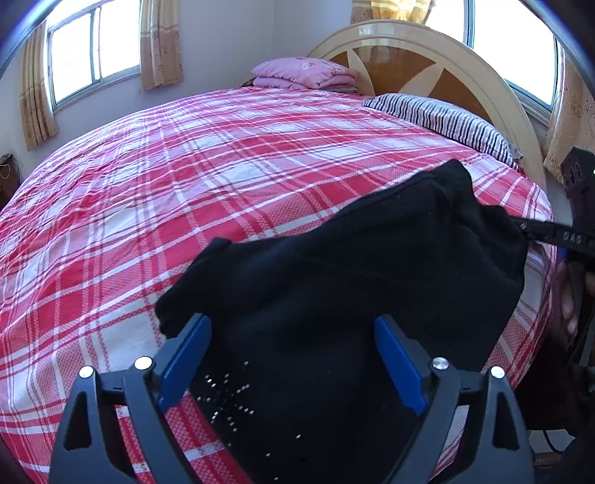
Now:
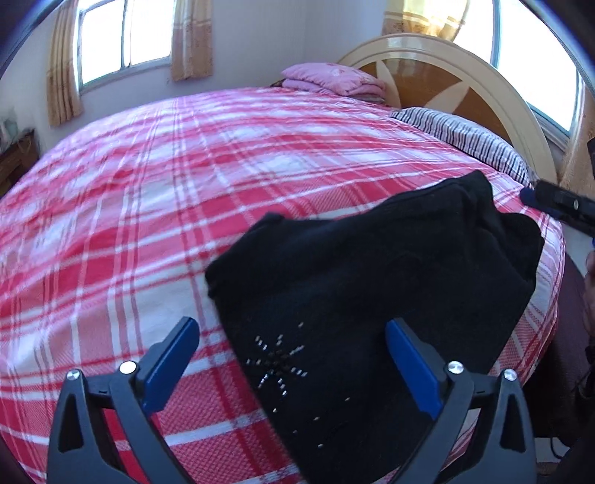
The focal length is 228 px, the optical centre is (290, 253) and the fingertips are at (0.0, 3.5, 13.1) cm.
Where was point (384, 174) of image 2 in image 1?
[352, 170]
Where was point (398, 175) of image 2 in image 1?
[368, 170]
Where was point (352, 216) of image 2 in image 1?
[309, 230]
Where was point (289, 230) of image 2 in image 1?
[236, 256]
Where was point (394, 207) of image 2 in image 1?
[354, 216]
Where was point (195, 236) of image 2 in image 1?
[152, 265]
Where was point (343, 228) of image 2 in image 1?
[297, 247]
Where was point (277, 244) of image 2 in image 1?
[223, 274]
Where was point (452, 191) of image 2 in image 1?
[423, 189]
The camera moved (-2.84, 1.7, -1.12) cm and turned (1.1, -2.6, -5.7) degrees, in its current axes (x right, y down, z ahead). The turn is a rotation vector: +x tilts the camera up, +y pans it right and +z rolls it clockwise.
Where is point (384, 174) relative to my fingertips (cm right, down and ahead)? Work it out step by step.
Same point in image 1: (352, 170)
Lens distortion: too large to triangulate
Estimated depth: about 28.8 cm
Right of the camera: about 13.2 cm
Down from the camera: about -11.3 cm
Offset = (right, down, depth) - fingertips = (13.2, -11.3, 28.8) - (0.0, 3.5, 13.1) = (13.2, -14.8, 15.7) cm
Between the fingers? no
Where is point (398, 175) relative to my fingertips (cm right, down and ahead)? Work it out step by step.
Same point in image 1: (368, 170)
Lens distortion: too large to triangulate
Estimated depth: about 28.7 cm
Right of the camera: about 15.5 cm
Down from the camera: about -11.2 cm
Offset = (right, down, depth) - fingertips = (15.5, -11.2, 28.7) - (0.0, 3.5, 13.1) = (15.5, -14.7, 15.6) cm
Between the fingers? no
